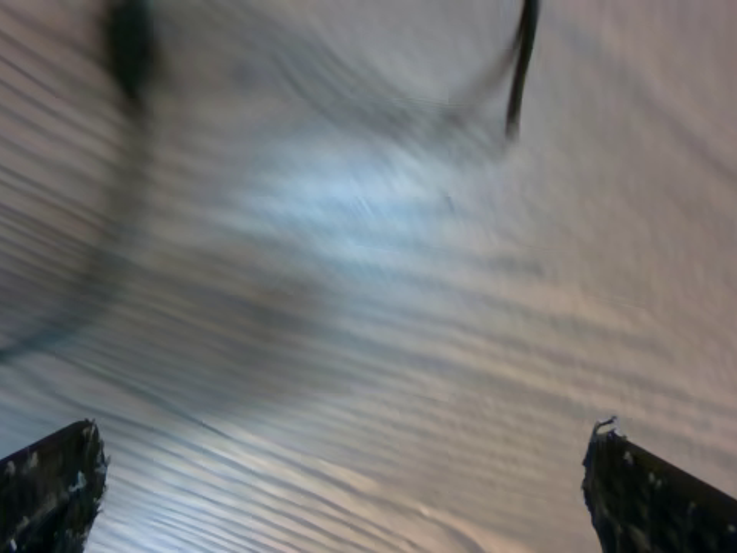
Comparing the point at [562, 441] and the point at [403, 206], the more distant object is the point at [562, 441].
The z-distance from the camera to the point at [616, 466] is 9 centimeters.
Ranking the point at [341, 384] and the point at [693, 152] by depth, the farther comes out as the point at [693, 152].
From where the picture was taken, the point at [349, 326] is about 20 centimeters away.
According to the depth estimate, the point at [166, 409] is 19 centimeters from the camera.
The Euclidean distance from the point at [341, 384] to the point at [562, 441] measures 12 centimeters.
